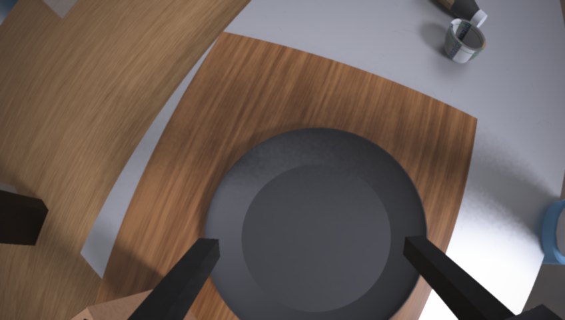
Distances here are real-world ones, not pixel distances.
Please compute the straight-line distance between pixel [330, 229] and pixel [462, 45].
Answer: Around 28.0cm.
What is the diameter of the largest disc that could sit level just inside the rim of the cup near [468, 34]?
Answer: Around 4.8cm.
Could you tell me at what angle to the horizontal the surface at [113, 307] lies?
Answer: Around 90°.
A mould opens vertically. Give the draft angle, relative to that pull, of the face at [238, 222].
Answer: Around 67°.
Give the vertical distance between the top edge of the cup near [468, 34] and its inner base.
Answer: Around 3.4cm.
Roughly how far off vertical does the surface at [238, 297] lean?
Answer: Around 60°.
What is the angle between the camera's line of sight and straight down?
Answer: Around 16°.
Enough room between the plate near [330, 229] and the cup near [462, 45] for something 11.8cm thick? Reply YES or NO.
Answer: YES.
